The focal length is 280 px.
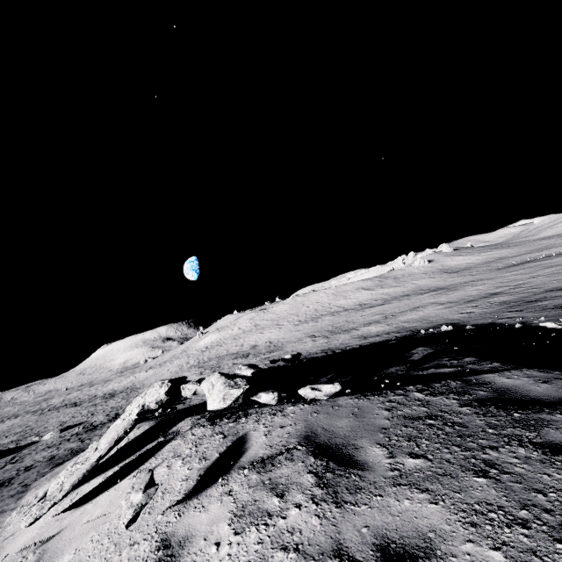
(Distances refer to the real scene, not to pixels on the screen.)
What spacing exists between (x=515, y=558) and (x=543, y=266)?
175 ft

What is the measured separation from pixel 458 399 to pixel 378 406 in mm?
1117

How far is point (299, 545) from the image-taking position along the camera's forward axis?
231 centimetres

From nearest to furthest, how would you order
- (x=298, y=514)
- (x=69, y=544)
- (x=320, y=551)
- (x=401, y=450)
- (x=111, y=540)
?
(x=320, y=551) < (x=298, y=514) < (x=401, y=450) < (x=111, y=540) < (x=69, y=544)

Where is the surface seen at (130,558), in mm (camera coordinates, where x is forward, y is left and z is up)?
(3023, 1620, -2990)

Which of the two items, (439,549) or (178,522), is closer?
(439,549)

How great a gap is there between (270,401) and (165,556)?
2.52 meters

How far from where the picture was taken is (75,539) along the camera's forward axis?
3.88m

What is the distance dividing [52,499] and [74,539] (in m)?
1.09

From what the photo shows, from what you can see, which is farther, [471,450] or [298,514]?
[471,450]

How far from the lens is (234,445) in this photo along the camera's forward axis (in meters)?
4.52

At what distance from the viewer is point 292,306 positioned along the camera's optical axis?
7800 centimetres

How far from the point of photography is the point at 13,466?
1800 centimetres

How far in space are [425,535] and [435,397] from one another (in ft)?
7.98

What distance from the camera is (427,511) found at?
2.33m

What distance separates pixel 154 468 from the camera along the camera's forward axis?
500 centimetres

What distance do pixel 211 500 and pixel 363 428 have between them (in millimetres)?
2096

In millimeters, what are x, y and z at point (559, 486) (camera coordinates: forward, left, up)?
(2301, -2283, -1686)

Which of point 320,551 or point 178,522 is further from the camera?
point 178,522

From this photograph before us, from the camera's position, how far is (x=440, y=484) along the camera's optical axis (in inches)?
101

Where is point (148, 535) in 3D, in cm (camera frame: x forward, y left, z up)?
(327, 154, -296)

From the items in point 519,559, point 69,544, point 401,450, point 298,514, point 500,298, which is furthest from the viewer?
point 500,298

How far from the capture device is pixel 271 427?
4.57 metres
